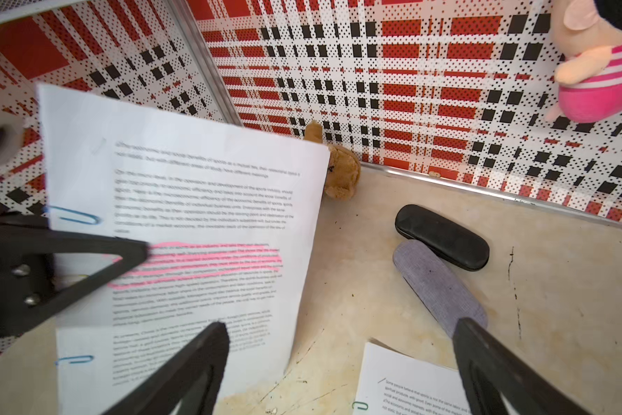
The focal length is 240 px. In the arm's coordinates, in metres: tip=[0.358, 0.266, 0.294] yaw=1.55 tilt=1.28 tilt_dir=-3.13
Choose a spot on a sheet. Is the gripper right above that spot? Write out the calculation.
Sheet: at (211, 190)
Going straight down, the gripper lands: below the image
Error right in the image ~ -0.114 m
Error up in the image ~ 0.122 m
Image right, in the arm's axes = (cos(yaw), sin(yaw)) = (cos(1.55), sin(1.55)) = (0.021, 1.000)
Image up, in the arm's axes = (-sin(yaw), cos(yaw)) = (-1.000, 0.021)
Move = error right * image right + error up * image up = -0.114 * (0.021, 1.000) + 0.122 * (-1.000, 0.021) = (-0.124, -0.111) m
Goal = tip + move = (0.358, 0.266) + (-0.124, -0.111) = (0.234, 0.155) m
Distance to move = sqrt((-0.124)**2 + (-0.111)**2) = 0.166 m
Lined up (within 0.02 m)? 0.166 >= 0.02, so no
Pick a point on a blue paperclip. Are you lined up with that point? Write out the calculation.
Blue paperclip: at (96, 219)
Going straight down, the gripper lands: below the image
Error right in the image ~ -0.180 m
Error up in the image ~ 0.084 m
Image right, in the arm's axes = (cos(yaw), sin(yaw)) = (cos(1.55), sin(1.55)) = (0.021, 1.000)
Image up, in the arm's axes = (-sin(yaw), cos(yaw)) = (-1.000, 0.021)
Move = error right * image right + error up * image up = -0.180 * (0.021, 1.000) + 0.084 * (-1.000, 0.021) = (-0.088, -0.178) m
Goal = tip + move = (0.358, 0.266) + (-0.088, -0.178) = (0.270, 0.088) m
Distance to move = sqrt((-0.088)**2 + (-0.178)**2) = 0.199 m
Lined up (within 0.02 m)? 0.199 >= 0.02, so no
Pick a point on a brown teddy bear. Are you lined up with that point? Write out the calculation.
Brown teddy bear: at (343, 172)
Going straight down, the gripper lands: below the image
Error right in the image ~ -0.015 m
Error up in the image ~ 0.371 m
Image right, in the arm's axes = (cos(yaw), sin(yaw)) = (cos(1.55), sin(1.55)) = (0.021, 1.000)
Image up, in the arm's axes = (-sin(yaw), cos(yaw)) = (-1.000, 0.021)
Move = error right * image right + error up * image up = -0.015 * (0.021, 1.000) + 0.371 * (-1.000, 0.021) = (-0.371, -0.007) m
Goal = tip + move = (0.358, 0.266) + (-0.371, -0.007) = (-0.013, 0.259) m
Distance to move = sqrt((-0.371)**2 + (-0.007)**2) = 0.371 m
Lined up (within 0.02 m)? 0.371 >= 0.02, so no
